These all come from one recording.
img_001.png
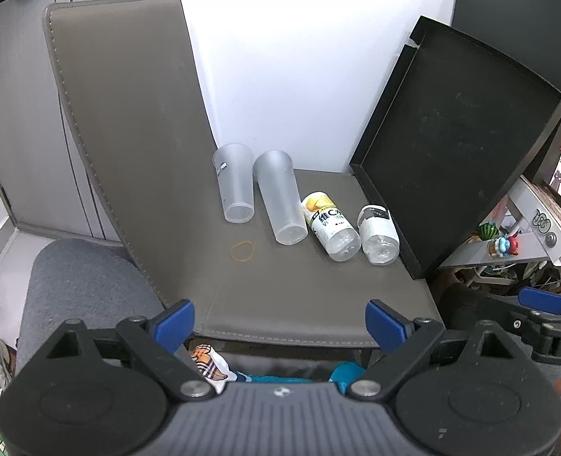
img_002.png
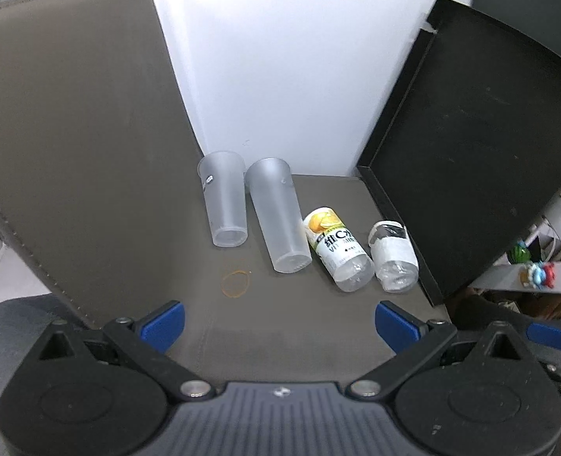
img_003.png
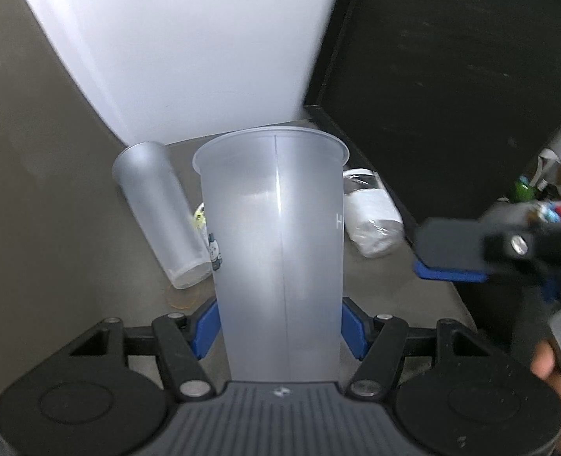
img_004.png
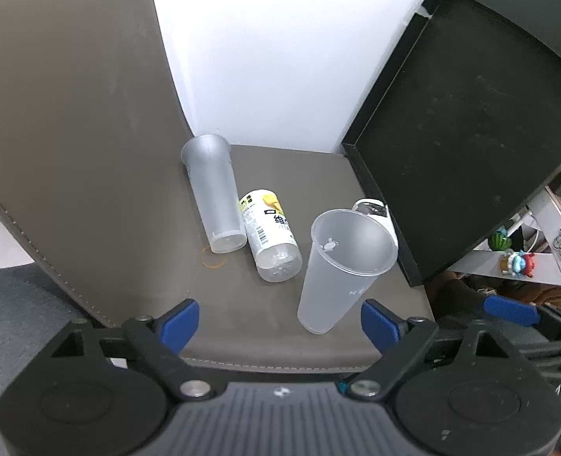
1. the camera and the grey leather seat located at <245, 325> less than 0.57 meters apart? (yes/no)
yes
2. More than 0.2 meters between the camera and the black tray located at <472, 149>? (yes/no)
yes
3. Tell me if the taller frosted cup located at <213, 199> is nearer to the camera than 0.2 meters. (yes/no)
no
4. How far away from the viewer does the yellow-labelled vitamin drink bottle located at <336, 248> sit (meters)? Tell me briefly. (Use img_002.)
About 0.405 meters.
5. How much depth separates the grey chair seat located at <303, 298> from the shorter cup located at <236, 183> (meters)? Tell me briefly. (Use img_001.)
Depth difference is 0.087 meters.
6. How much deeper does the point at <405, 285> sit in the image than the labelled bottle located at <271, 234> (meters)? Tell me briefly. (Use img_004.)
Estimated 0.058 meters.
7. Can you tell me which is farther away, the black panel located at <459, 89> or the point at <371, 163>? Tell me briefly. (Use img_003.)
the point at <371, 163>
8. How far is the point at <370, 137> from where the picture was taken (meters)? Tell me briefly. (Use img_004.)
Around 0.547 meters.
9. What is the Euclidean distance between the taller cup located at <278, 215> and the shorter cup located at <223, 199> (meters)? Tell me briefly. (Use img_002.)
~0.088 meters
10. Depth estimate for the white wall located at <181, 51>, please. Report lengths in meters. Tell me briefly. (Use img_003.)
That's 0.366 meters.
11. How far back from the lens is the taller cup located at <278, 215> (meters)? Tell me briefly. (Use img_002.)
0.442 meters, roughly.
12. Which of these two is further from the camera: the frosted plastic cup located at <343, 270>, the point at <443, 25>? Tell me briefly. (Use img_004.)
It would be the point at <443, 25>.
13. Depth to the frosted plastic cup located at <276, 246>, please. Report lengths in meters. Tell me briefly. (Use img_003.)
Approximately 0.109 meters.
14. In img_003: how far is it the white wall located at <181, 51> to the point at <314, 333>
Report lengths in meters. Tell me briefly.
About 0.429 meters apart.
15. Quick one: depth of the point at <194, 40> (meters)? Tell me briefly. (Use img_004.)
Around 0.410 meters.
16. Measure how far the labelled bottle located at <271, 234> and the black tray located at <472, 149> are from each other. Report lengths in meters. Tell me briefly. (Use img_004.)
It's about 0.305 meters.
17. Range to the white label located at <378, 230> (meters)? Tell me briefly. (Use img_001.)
Maybe 0.477 meters.
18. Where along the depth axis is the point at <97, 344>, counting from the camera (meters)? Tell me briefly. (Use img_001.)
Looks like 0.079 meters.
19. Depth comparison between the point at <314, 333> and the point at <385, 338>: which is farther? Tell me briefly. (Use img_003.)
It's the point at <314, 333>.
